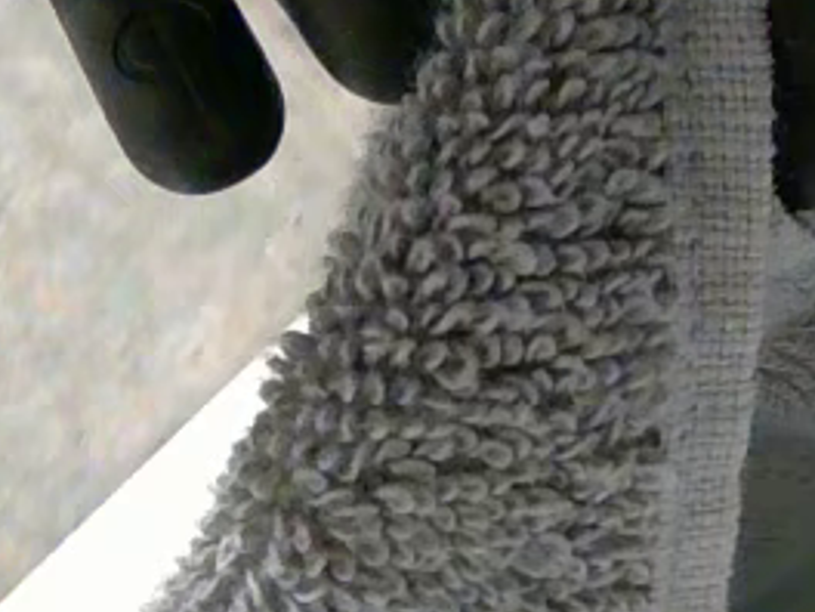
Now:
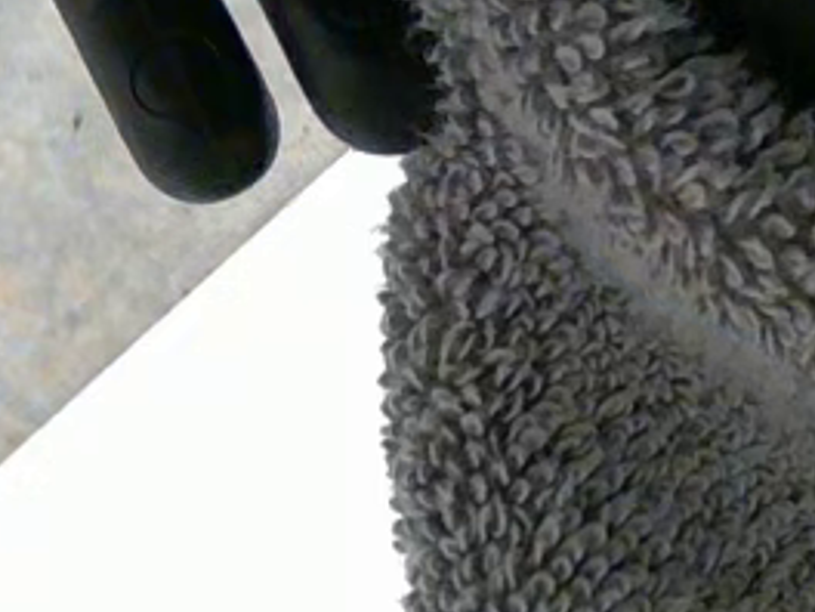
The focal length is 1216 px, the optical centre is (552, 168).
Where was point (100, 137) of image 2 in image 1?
out of view
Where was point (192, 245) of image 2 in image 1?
[84, 475]
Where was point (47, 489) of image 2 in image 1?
out of view
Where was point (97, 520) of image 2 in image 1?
out of view
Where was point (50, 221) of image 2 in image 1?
out of view
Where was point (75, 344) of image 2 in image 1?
out of view
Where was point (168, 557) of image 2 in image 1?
out of view
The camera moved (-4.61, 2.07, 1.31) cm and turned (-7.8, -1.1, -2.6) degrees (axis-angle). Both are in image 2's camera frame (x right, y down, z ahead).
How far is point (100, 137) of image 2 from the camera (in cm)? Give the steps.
In image 1: out of view, so can't triangulate
Estimated depth: about 57.6 cm
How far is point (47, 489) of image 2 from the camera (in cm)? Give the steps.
In image 1: out of view, so can't triangulate
Estimated depth: about 53.9 cm
